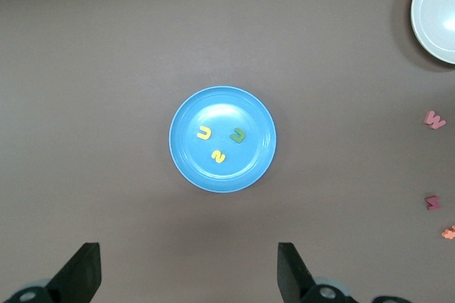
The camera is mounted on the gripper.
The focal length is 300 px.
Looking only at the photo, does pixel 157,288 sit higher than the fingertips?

No.

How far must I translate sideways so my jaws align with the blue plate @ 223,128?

My estimate is 3.7 cm right.

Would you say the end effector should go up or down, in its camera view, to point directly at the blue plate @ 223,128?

Up, in its own frame.

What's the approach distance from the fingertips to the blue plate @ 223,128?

Approx. 41.4 cm.

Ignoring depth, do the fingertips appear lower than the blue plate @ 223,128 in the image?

Yes.

